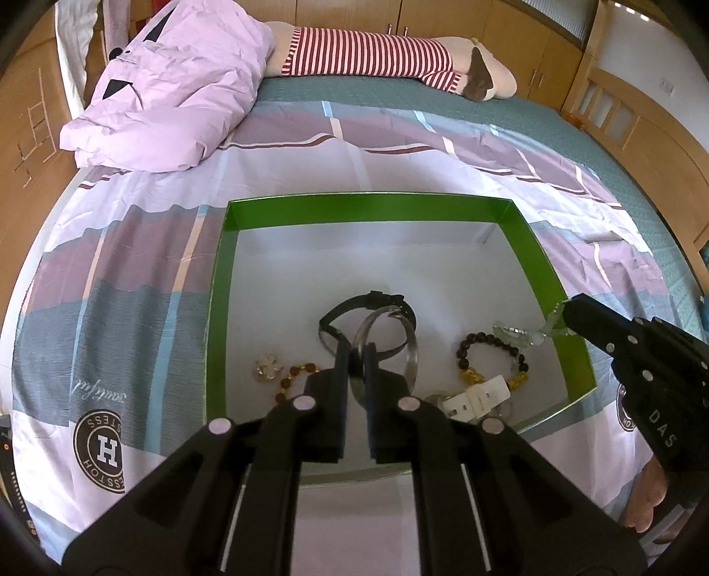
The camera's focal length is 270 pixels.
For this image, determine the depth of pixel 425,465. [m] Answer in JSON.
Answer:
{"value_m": 0.053}
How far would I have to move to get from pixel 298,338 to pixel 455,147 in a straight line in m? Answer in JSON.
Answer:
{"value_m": 0.426}
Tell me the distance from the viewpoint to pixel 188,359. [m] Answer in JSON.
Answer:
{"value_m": 0.196}
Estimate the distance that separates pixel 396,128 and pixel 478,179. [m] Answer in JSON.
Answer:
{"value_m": 0.185}
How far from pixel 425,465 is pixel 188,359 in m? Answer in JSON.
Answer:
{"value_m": 0.215}
